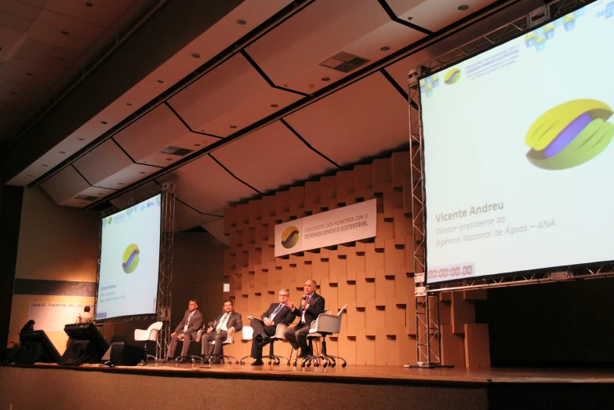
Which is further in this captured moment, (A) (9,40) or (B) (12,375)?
(A) (9,40)

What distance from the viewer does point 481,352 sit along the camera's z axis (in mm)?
6871

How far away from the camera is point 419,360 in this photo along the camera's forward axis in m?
7.30

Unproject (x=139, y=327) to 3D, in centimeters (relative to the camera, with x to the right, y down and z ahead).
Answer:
(-390, 285, 1420)

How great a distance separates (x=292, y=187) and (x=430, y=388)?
7524 millimetres

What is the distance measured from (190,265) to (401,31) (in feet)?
32.1

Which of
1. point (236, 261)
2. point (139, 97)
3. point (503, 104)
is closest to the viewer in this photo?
point (503, 104)

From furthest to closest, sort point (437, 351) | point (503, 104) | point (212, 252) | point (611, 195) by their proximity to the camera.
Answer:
point (212, 252), point (437, 351), point (503, 104), point (611, 195)

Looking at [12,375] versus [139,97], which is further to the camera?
[139,97]

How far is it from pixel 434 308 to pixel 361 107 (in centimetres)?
263

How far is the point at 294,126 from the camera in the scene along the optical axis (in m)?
8.60

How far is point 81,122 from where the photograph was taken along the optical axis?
9.62 metres

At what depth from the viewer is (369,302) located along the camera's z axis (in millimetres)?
8336

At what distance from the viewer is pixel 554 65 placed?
5102mm

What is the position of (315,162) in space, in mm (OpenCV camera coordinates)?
(131, -638, 9281)

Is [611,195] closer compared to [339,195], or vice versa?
[611,195]

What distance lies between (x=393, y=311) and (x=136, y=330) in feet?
14.7

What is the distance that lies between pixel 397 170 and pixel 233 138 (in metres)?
2.66

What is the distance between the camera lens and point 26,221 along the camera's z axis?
13062 millimetres

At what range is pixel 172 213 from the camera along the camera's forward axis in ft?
35.8

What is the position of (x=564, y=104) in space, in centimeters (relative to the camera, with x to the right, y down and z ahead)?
(211, -83, 500)

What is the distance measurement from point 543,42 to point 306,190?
205 inches

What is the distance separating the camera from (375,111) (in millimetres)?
7691
